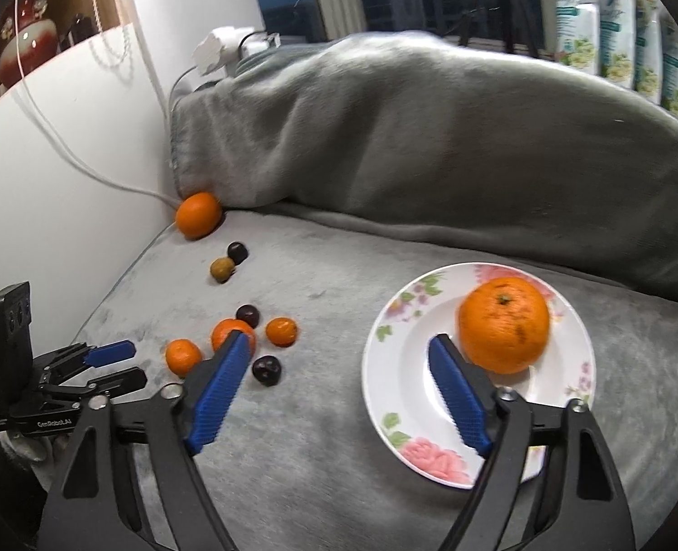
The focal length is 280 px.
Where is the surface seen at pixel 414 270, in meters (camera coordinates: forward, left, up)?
(0.267, -0.074, 0.004)

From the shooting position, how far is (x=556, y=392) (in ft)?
0.472

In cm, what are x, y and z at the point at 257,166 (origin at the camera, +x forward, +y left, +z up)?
(32.3, 10.3, 13.7)

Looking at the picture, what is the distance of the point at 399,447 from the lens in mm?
142

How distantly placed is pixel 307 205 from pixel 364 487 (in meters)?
0.323

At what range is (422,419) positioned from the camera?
0.165 meters

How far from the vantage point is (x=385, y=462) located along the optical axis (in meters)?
0.158

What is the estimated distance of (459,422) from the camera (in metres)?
0.077

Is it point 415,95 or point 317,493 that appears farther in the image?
point 415,95

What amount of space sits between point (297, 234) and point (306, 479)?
0.877 ft

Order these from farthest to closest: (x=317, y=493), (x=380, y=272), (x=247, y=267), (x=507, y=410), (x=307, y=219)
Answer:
(x=307, y=219) > (x=247, y=267) > (x=380, y=272) > (x=317, y=493) > (x=507, y=410)

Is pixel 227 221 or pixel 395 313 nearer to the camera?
pixel 395 313

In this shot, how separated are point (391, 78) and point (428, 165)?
8.6 centimetres

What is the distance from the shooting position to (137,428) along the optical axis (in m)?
0.056

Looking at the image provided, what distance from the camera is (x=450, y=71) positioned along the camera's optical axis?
0.528 feet

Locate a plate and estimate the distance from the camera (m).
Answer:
[411, 376], 0.191 m

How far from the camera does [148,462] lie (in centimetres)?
16.6

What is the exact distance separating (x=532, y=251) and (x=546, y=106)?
6.05 inches
